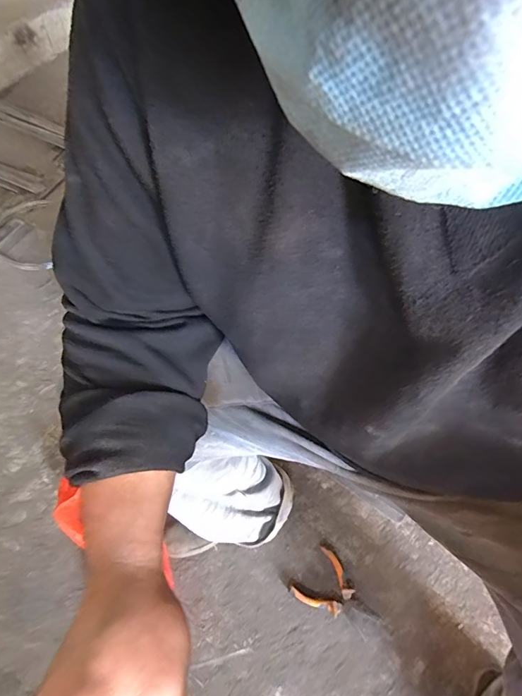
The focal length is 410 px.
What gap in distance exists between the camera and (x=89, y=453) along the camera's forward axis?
299 mm

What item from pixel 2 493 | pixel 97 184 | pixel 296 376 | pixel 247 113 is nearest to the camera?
pixel 247 113

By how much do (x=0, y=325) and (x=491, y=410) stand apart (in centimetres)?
129.4

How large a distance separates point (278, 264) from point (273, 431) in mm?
250

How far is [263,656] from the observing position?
70.1 cm

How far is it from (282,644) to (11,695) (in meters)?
0.466

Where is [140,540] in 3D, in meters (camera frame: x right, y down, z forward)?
(-0.081, 0.129, 0.275)

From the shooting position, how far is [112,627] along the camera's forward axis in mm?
235

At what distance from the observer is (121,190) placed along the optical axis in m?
0.256

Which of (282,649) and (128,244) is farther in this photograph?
(282,649)

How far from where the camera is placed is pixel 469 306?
0.663ft

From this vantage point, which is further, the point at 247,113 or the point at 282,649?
the point at 282,649

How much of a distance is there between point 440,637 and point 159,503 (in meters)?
0.664

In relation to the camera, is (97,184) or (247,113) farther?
(97,184)

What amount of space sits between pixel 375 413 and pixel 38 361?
1.039 metres

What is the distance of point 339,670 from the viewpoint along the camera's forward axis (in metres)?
0.685

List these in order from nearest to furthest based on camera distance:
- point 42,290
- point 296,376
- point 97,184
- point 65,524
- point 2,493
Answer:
1. point 97,184
2. point 296,376
3. point 65,524
4. point 2,493
5. point 42,290

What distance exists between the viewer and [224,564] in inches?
31.04

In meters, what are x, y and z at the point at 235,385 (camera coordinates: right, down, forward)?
(-0.029, 0.041, 0.457)

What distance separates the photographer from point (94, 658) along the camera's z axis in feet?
0.740

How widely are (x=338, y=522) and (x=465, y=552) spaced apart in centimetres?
43.9

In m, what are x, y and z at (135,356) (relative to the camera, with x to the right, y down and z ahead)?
(-0.104, 0.007, 0.338)

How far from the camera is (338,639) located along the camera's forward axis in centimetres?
70.9
